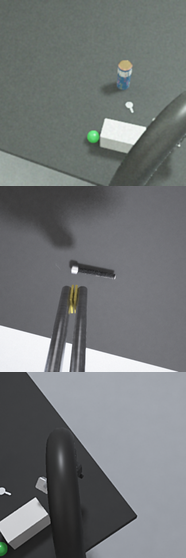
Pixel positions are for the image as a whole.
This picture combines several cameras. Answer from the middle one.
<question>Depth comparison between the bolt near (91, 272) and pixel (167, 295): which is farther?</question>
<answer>pixel (167, 295)</answer>
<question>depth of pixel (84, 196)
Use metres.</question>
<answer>approx. 0.118 m</answer>
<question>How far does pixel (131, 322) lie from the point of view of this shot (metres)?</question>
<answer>approx. 0.204 m</answer>
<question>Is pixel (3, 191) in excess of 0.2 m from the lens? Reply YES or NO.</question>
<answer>NO</answer>
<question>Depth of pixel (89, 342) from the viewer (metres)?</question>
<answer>approx. 0.230 m</answer>
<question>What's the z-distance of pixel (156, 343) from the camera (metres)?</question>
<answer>approx. 0.234 m</answer>
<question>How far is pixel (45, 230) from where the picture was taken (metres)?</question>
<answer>approx. 0.132 m</answer>
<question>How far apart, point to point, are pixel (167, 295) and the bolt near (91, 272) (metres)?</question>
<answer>approx. 0.092 m</answer>
